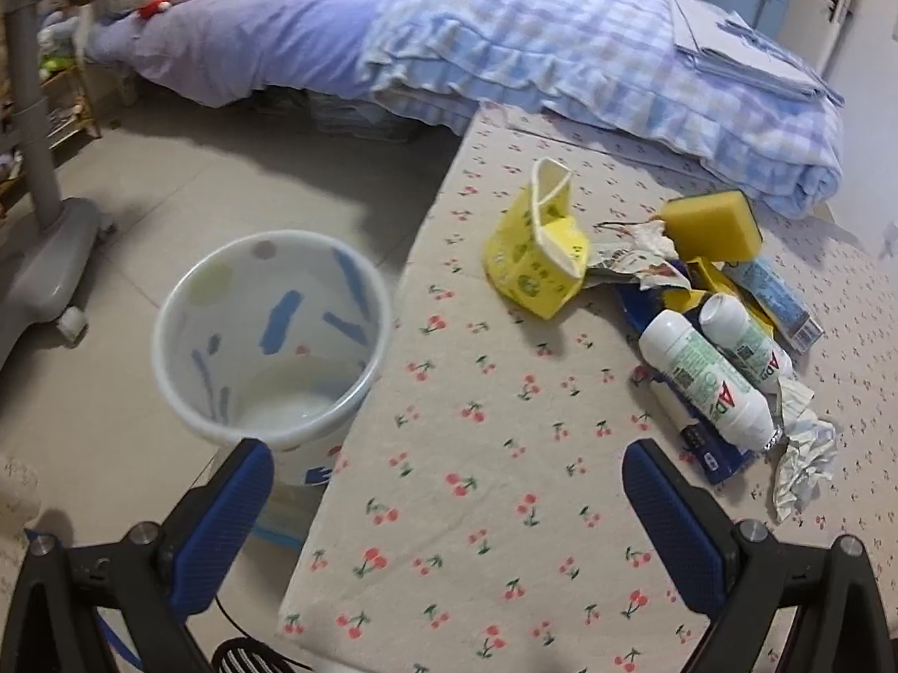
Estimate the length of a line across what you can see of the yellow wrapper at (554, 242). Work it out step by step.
Actual size ≈ 7.0 cm
Edges: (505, 213), (587, 262)
Size in pixels = √((587 - 505)² + (262 - 213)²) = 96 px
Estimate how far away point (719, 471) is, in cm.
22.0
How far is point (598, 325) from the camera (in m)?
0.298
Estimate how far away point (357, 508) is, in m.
0.207
